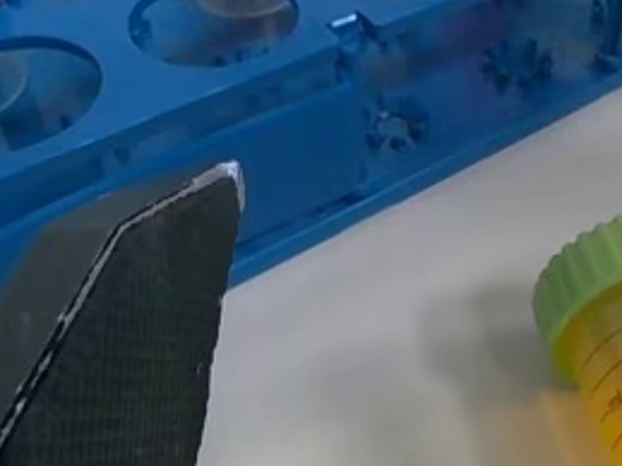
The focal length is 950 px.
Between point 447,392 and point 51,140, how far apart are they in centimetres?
7.6

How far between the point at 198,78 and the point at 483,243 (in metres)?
0.066

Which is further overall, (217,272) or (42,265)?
(217,272)

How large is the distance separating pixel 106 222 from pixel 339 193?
0.362ft

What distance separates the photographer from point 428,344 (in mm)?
173

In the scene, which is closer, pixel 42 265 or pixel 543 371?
pixel 42 265

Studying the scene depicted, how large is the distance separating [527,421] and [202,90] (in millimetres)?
77

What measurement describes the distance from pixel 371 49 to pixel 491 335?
0.056 metres

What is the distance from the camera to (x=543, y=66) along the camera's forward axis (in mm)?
217

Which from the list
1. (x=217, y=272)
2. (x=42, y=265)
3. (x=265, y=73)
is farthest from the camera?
(x=265, y=73)

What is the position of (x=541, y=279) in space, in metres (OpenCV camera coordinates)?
(0.039, 0.008, 0.158)

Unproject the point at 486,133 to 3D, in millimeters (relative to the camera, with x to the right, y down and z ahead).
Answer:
(38, -21, 203)

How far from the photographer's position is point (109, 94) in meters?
0.155

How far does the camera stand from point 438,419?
164mm

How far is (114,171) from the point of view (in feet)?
0.506

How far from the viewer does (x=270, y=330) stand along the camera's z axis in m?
0.178

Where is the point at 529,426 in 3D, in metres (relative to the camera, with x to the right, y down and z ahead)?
(0.037, 0.033, 0.162)

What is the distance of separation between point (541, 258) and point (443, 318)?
0.024 m

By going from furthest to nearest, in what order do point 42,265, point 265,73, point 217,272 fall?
1. point 265,73
2. point 217,272
3. point 42,265

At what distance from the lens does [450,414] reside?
164 millimetres

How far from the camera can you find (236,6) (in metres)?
0.179

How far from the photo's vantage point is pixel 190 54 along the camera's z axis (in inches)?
6.72
